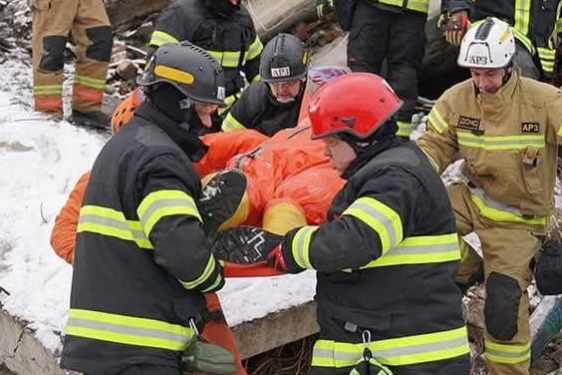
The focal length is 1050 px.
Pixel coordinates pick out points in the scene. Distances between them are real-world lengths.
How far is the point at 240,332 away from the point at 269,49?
1.43m

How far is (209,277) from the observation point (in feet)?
10.5

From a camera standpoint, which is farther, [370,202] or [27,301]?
[27,301]

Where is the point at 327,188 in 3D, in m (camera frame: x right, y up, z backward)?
(0.17, 0.00, -3.91)

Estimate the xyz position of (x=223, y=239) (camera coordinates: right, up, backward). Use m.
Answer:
(-0.19, -0.17, -3.44)

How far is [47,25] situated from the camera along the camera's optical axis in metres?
6.11

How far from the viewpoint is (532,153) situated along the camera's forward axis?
174 inches

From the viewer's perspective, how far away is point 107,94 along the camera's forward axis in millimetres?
7323

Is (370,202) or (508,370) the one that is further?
(508,370)

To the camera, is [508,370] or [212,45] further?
[212,45]

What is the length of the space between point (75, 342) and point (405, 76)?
11.1 feet

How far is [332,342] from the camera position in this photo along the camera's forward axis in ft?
11.0

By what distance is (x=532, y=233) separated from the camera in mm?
4593

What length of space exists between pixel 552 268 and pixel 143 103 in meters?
2.07

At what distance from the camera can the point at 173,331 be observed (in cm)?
326

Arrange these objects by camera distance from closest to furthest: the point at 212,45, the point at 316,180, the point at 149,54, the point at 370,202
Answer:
the point at 370,202, the point at 316,180, the point at 212,45, the point at 149,54

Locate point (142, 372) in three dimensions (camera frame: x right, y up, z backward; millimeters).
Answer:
(-421, -563, -3208)

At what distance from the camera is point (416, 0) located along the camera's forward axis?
19.8 feet

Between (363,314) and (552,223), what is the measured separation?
6.62 ft

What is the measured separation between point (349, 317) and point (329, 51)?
4357 millimetres

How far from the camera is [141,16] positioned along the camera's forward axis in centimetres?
830

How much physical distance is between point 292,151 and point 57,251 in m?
0.99

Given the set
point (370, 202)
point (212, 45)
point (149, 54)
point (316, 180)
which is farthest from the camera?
point (149, 54)
